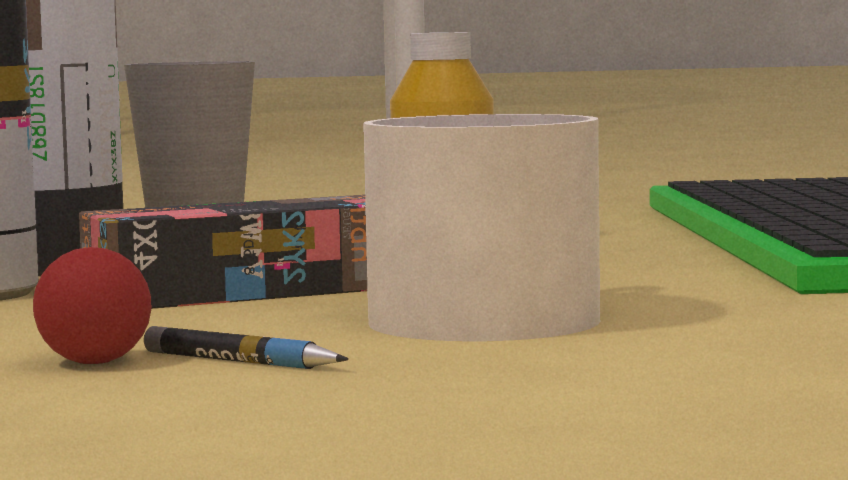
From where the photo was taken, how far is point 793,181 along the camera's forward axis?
3.587 feet

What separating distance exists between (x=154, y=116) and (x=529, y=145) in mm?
348

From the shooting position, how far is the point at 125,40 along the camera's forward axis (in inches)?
155.51

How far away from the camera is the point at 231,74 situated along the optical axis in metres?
0.97

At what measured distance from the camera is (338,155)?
162.5 cm

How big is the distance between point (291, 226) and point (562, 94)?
205.7 centimetres

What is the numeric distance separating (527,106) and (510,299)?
1797mm

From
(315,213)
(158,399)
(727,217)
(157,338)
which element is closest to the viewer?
(158,399)

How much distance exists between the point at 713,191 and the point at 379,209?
394mm

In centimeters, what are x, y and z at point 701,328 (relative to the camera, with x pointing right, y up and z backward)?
(10.2, -3.2, -69.1)

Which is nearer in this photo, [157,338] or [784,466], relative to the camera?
[784,466]

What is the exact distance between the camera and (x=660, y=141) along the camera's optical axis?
1720 mm

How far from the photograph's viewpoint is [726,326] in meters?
0.69

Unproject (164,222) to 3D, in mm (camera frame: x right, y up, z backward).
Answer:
(-105, 7, -764)

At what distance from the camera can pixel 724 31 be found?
4009 mm

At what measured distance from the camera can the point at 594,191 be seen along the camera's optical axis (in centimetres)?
69.5

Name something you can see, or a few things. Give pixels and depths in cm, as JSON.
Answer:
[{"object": "mug", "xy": [482, 226], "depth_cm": 66.8}, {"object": "cup", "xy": [191, 130], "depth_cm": 96.4}]

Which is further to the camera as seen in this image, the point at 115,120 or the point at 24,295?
the point at 115,120
